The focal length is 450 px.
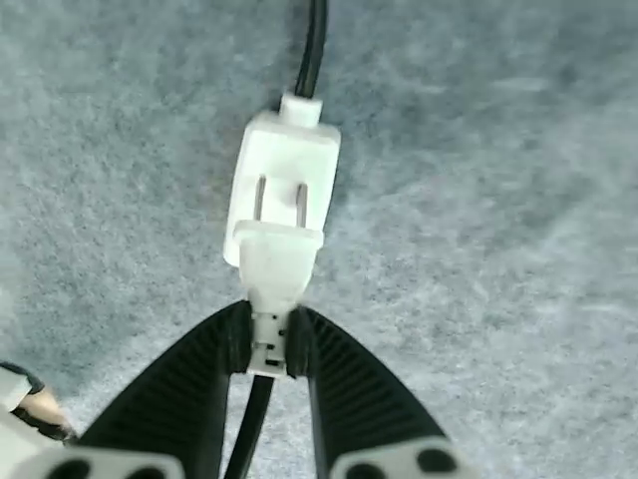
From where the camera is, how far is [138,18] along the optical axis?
141 millimetres

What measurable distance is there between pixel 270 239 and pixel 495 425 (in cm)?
17.3

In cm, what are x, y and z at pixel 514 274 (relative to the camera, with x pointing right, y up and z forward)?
(8.3, -1.6, 18.6)

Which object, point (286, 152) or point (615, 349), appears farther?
point (615, 349)

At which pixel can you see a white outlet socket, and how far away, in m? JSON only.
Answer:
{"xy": [290, 150], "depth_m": 0.137}

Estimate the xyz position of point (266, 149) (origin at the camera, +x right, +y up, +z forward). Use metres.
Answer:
(-0.014, 0.026, 0.137)

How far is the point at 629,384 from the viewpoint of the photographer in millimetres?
216

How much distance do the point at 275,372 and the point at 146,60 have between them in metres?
0.107

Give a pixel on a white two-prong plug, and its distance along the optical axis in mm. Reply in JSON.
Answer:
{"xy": [274, 261], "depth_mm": 127}

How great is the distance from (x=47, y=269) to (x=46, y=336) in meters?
0.041

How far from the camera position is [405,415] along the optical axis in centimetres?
8.8

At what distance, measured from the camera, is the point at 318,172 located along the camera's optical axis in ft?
0.457

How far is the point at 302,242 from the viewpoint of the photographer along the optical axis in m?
0.127

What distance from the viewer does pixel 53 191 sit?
0.175 metres

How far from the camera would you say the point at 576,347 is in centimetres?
20.5

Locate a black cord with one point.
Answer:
(316,45)

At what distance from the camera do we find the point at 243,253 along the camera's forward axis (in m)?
0.128

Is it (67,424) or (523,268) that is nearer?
(523,268)

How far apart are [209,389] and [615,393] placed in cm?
21.2

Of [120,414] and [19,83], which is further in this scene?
[19,83]
